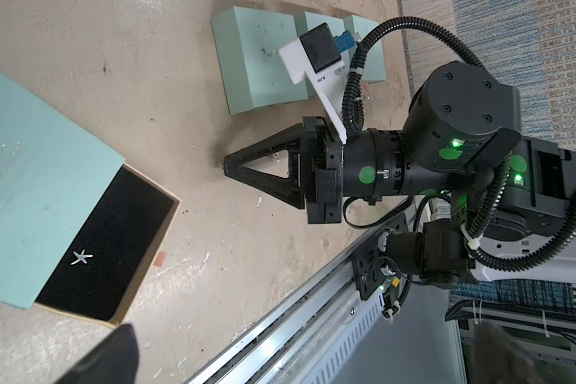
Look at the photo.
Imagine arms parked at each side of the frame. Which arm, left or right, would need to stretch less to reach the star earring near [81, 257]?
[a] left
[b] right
a
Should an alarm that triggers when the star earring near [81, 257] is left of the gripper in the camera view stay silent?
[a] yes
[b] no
b
